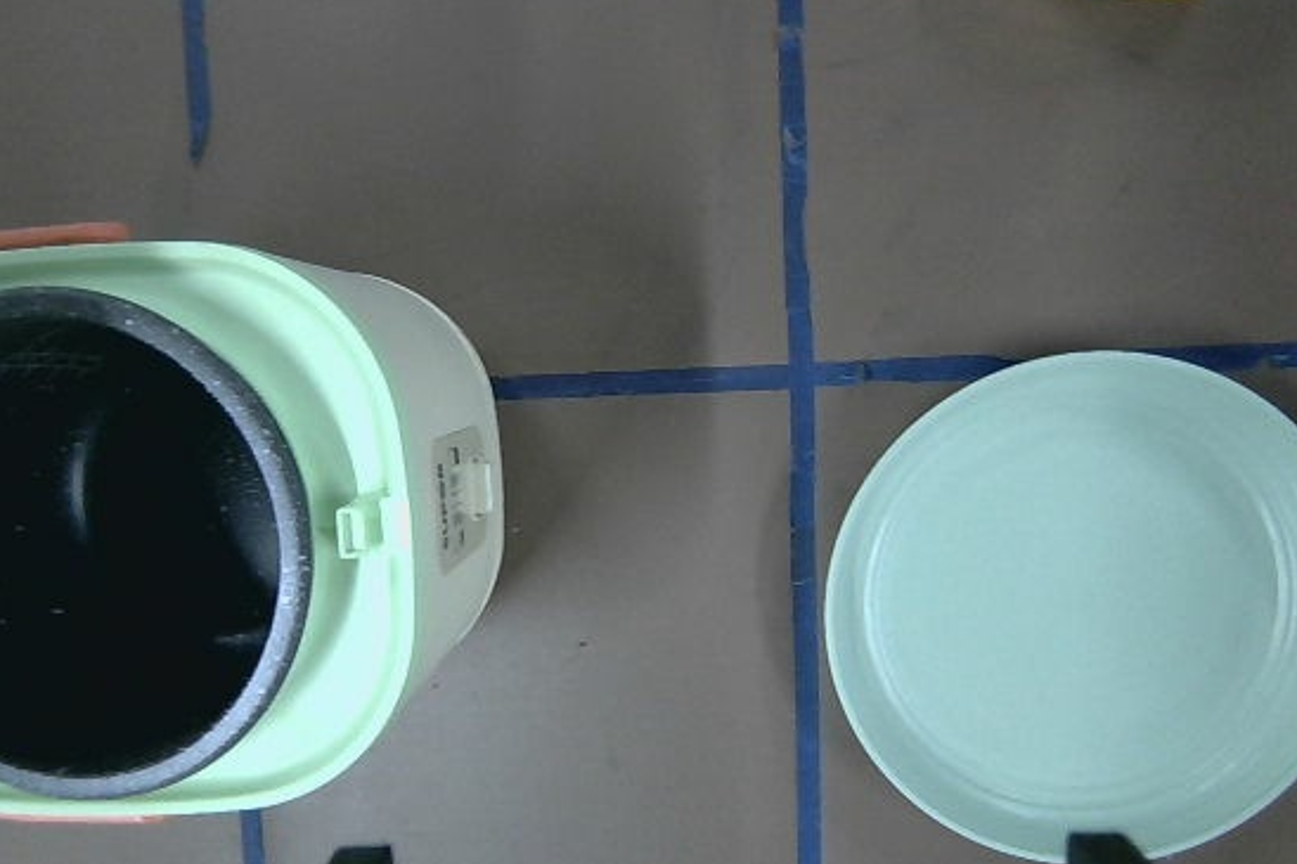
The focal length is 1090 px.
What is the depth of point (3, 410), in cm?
35.1
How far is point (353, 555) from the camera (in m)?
0.291
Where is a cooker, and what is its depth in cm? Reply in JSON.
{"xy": [140, 533], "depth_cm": 41.2}
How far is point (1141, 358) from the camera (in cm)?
40.9
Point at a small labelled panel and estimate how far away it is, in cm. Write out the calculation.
Position in the image: (453, 500)
Edges: (461, 432), (468, 554)
Size in pixels = √((468 − 461)² + (554 − 432)²) = 122 px
True size ≈ 4.1 cm
Depth = focal length × true size ÷ size in pixels = 1090 × 4.1 ÷ 122 = 36.6 cm
